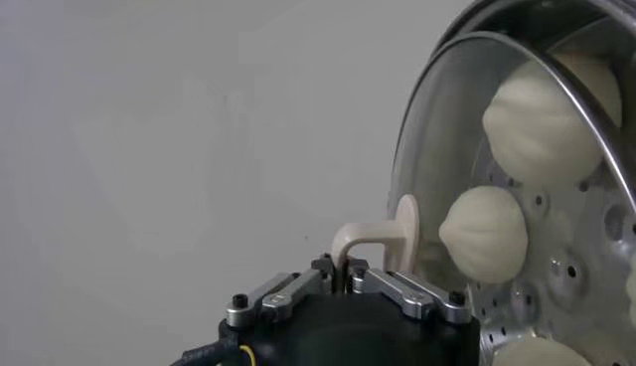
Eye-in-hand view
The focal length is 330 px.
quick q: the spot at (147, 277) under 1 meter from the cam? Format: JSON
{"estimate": true}

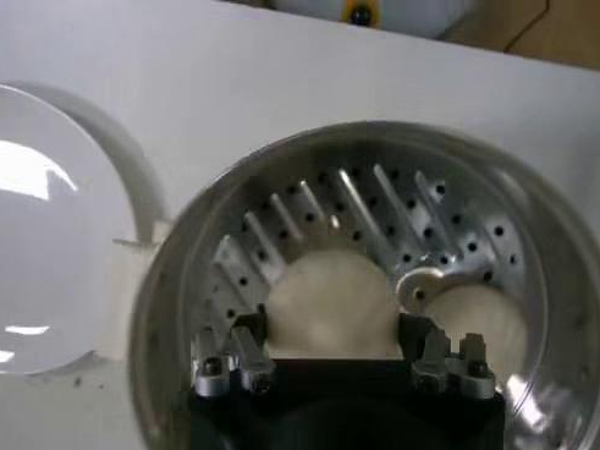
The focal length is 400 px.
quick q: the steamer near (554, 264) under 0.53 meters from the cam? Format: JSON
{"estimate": true}

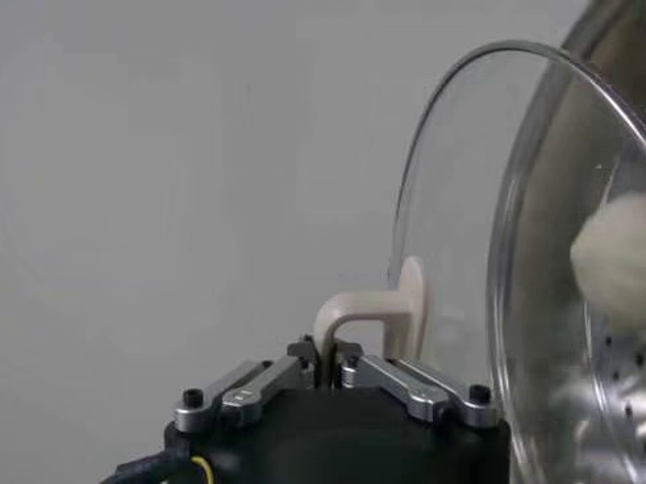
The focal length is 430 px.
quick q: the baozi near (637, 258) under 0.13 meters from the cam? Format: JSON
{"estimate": false}

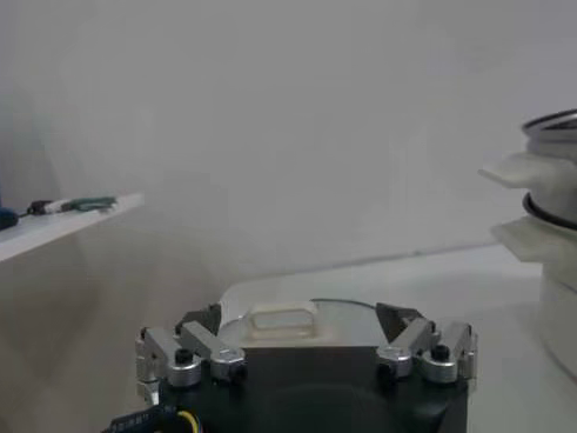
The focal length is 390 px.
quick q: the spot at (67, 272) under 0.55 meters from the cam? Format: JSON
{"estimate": false}

